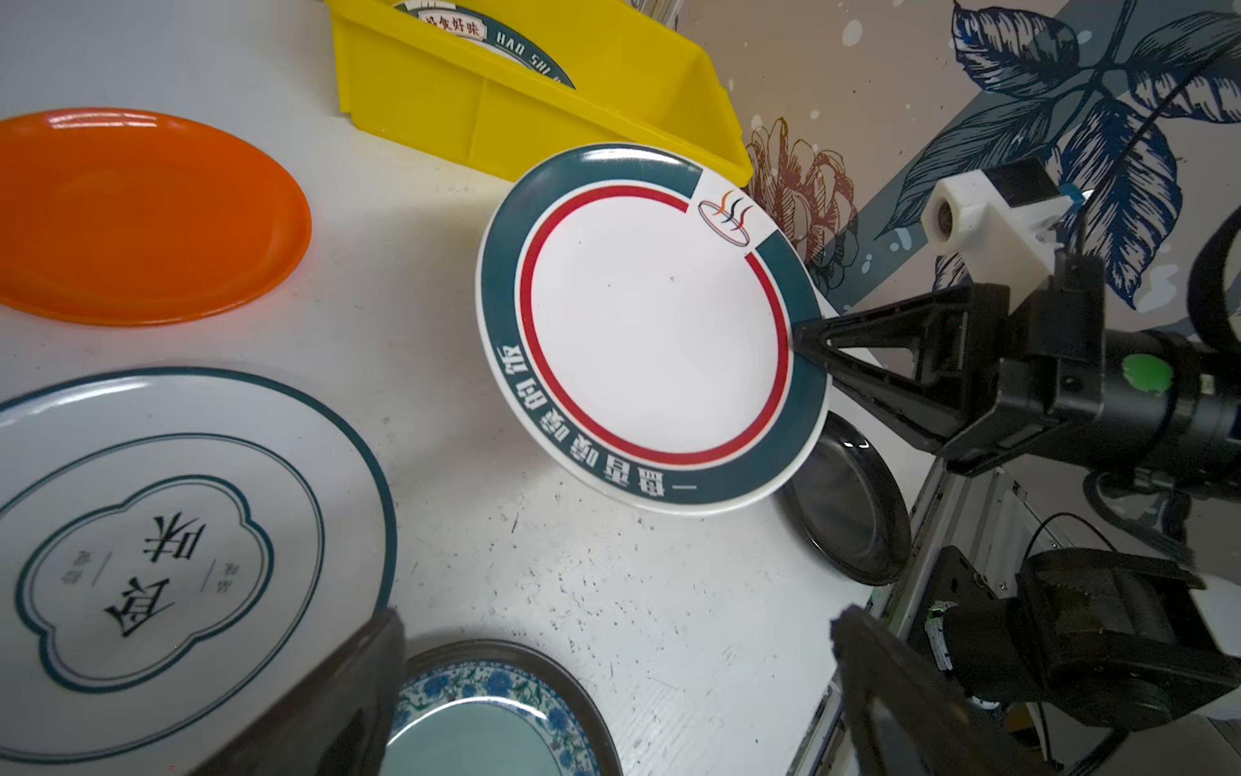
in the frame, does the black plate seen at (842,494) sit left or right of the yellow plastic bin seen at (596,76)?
Right.
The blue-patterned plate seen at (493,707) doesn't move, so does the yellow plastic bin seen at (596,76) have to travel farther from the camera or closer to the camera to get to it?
Closer.
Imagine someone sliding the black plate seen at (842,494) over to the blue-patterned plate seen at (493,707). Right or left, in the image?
Left.
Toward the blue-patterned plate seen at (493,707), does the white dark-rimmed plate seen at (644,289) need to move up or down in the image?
Down.
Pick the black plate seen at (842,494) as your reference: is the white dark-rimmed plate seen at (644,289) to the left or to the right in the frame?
Left.
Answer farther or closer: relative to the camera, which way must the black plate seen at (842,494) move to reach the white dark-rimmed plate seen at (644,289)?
Closer.
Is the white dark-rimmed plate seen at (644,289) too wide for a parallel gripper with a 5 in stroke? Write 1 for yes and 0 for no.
1
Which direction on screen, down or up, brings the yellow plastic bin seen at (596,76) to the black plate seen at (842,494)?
Down.
